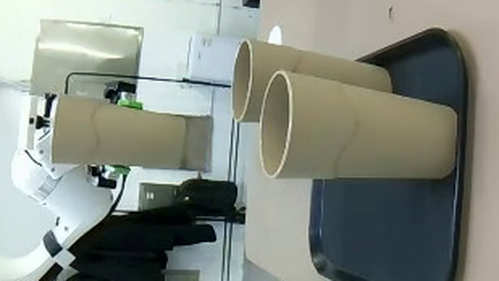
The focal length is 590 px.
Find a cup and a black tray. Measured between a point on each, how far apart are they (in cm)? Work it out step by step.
Cup: pixel (325, 128), depth ≈ 43.2 cm
Black tray: pixel (381, 233), depth ≈ 61.9 cm
Difference in the image plane ≈ 11.3 cm
Depth difference = 61.9 − 43.2 = 18.7 cm
Straight-line distance = √(difference in the image plane² + depth difference²) = √(11.3² + 18.7²) = 21.8 cm
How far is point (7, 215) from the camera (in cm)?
398.0
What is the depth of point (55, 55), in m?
3.981
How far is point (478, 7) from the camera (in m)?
0.456
